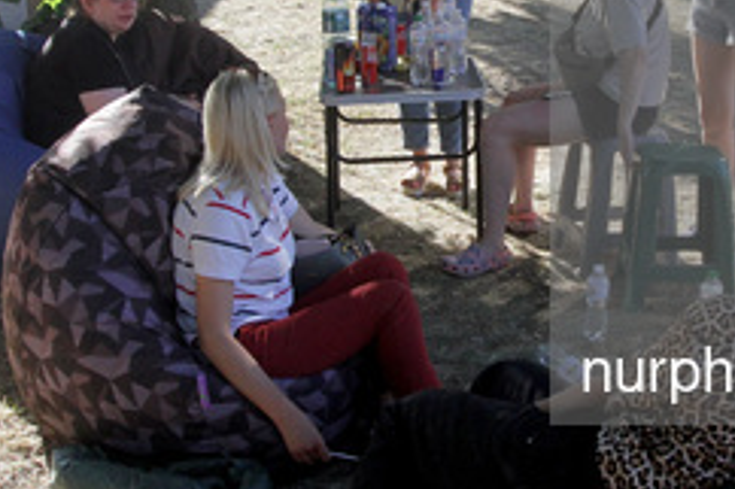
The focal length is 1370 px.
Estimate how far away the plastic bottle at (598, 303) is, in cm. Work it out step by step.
Edge pixels: (598, 264), (594, 343)
True size ≈ 24.1 cm
Size in the image = √((598 - 594)² + (343 - 264)²) = 79 px
Distance = focal length · true size / size in the image = 1370 · 24.1 / 79 = 417.9 cm
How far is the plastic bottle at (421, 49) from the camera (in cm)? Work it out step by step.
Edge pixels: (420, 10), (420, 88)
True size ≈ 31.5 cm
Size in the image = 88 - 10 = 78 px
Distance = focal length · true size / size in the image = 1370 · 31.5 / 78 = 553.3 cm
